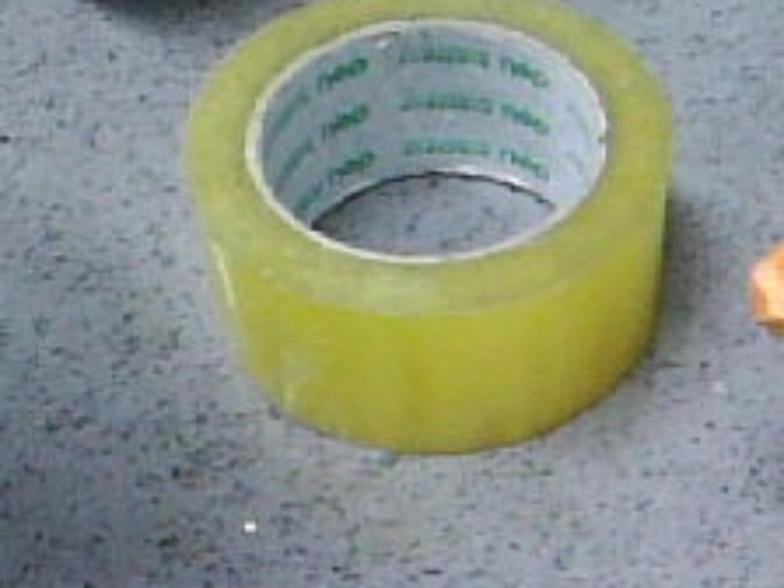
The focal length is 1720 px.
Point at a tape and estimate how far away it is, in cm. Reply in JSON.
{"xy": [369, 89], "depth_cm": 42.5}
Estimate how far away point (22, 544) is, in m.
0.378
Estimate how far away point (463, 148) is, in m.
0.446
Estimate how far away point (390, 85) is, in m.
0.426
